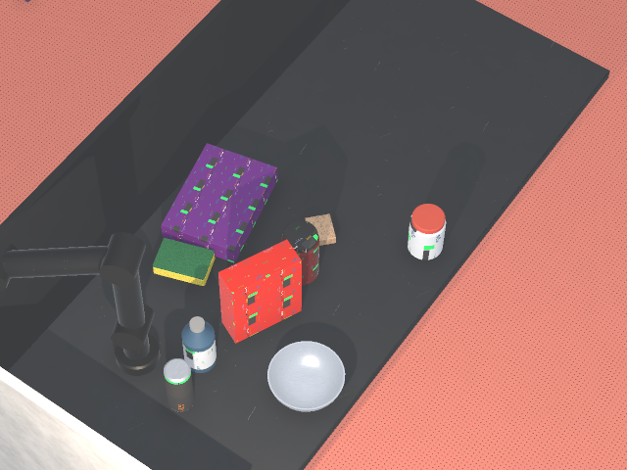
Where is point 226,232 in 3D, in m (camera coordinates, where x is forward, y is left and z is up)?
(3.368, 0.183, 0.005)

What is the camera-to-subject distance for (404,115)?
11.832 ft

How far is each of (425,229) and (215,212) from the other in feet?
1.49

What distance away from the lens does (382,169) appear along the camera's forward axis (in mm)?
3523

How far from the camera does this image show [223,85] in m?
3.66

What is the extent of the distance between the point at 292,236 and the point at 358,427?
780 millimetres

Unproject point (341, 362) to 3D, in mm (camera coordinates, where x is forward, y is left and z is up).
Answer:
(3197, -56, -256)

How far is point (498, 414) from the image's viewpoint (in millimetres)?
3887

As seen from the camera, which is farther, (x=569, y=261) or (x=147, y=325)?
(x=569, y=261)

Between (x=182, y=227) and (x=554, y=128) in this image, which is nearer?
(x=182, y=227)

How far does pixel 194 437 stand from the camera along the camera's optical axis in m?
3.16

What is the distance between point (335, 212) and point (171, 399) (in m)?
0.58

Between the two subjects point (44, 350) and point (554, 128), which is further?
point (554, 128)

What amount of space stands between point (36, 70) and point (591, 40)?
1569mm

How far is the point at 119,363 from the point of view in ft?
10.57

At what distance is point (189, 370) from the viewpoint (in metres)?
3.10

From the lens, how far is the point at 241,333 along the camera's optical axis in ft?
10.69
